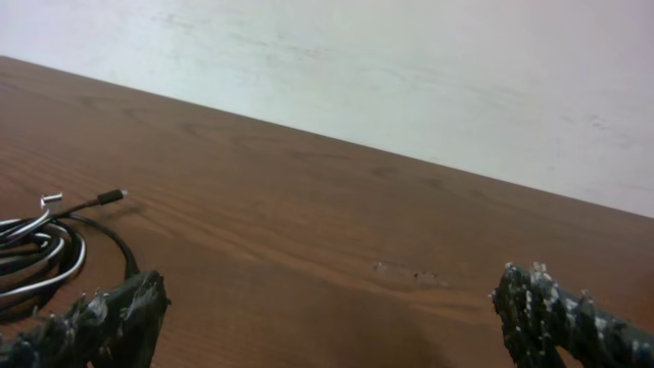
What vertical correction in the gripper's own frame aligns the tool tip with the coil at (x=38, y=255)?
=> 9.5 centimeters down
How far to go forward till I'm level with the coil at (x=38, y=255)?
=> 14.7 centimeters
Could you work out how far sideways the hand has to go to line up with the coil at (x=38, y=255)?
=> 23.5 centimeters left
